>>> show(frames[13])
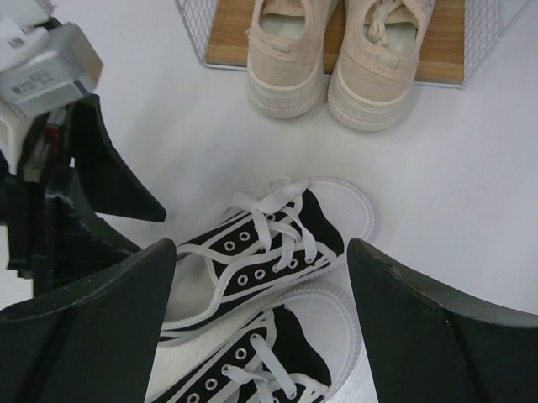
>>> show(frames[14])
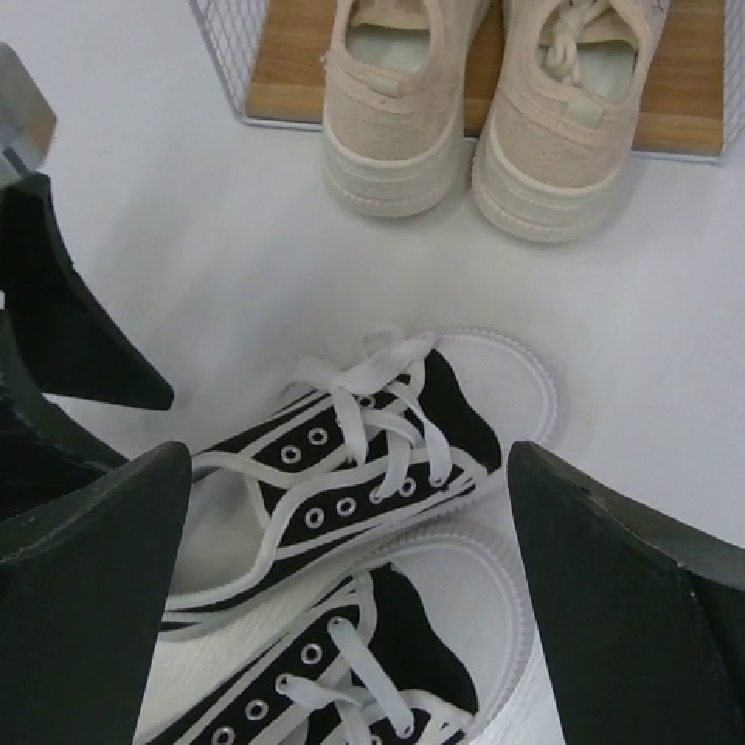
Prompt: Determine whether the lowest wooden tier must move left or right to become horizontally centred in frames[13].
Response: Left.

